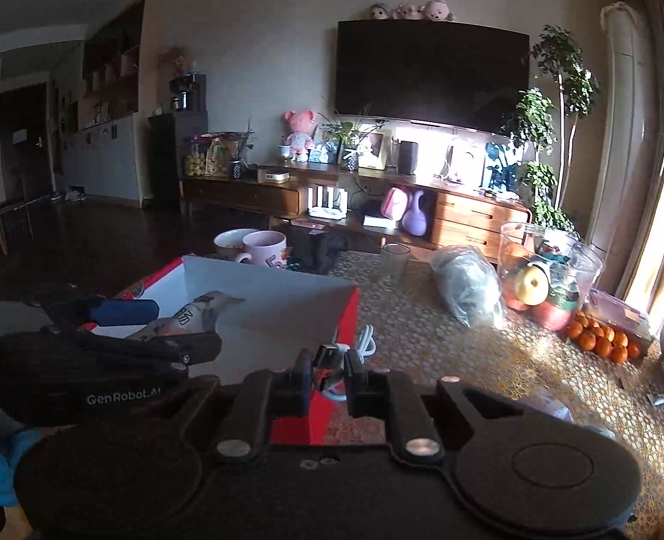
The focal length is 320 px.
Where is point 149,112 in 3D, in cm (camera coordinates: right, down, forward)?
(-171.0, -150.9, 241.3)

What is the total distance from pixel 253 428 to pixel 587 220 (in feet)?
6.368

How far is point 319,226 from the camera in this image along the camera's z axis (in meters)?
2.134

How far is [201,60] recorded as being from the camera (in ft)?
7.073

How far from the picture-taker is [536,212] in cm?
136.8

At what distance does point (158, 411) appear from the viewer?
0.223 ft

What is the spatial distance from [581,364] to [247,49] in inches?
104.52

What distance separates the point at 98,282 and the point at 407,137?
208.6cm

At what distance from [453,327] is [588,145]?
5.131 ft

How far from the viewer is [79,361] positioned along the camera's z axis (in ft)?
0.292

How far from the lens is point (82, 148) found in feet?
9.557

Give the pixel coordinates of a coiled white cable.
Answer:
[364,337]

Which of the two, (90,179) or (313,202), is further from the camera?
(90,179)

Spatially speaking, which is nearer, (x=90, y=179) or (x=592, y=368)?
(x=592, y=368)

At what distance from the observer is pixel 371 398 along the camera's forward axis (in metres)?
0.089

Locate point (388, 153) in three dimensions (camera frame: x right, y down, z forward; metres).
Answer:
(0.357, -0.735, 1.910)

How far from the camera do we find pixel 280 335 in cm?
45.3

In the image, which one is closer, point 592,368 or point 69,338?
point 69,338
